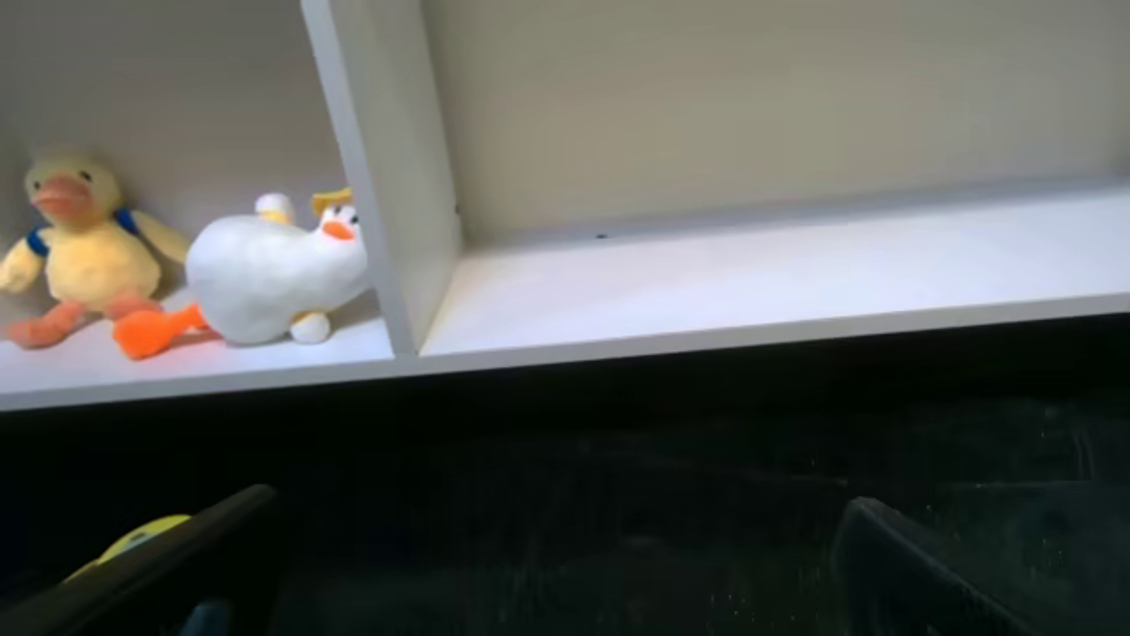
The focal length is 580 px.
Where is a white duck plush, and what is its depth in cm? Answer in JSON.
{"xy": [276, 274], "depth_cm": 32.4}
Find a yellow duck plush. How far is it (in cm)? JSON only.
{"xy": [103, 271], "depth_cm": 39.7}
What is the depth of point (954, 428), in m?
0.347
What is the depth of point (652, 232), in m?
0.449
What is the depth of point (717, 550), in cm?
28.9
